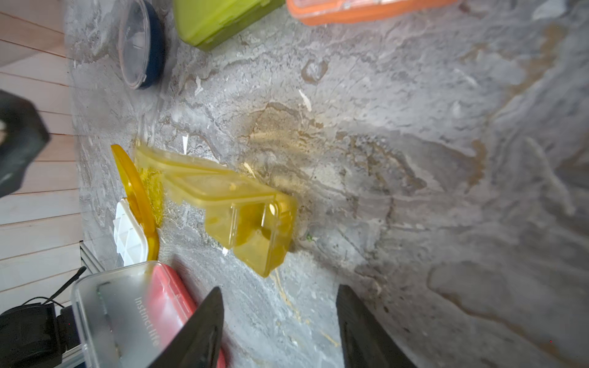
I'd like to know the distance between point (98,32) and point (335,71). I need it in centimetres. Roughly 42.1cm.
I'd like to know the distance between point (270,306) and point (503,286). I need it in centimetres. Roughly 11.5cm.
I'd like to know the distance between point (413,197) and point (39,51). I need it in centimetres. Roughly 79.6cm.
